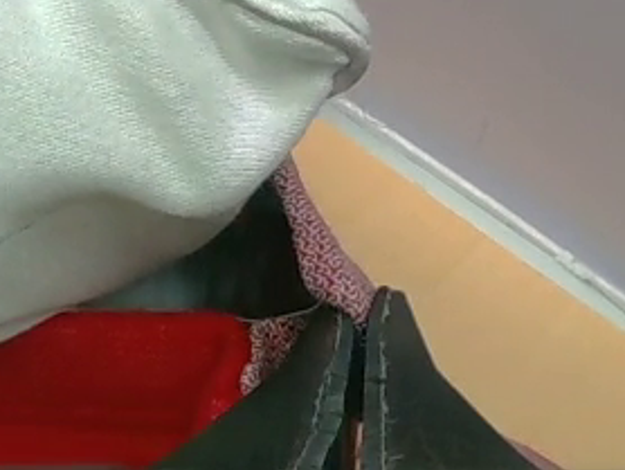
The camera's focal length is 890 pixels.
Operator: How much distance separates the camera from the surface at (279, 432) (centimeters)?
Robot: 8.9
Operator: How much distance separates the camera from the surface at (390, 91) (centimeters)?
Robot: 74.7
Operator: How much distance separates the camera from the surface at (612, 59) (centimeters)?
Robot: 54.9
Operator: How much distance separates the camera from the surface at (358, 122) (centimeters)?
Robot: 81.0
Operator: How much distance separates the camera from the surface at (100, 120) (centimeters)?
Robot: 12.9
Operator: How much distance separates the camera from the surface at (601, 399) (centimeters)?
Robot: 66.1
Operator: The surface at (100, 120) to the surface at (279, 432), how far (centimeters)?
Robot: 6.0
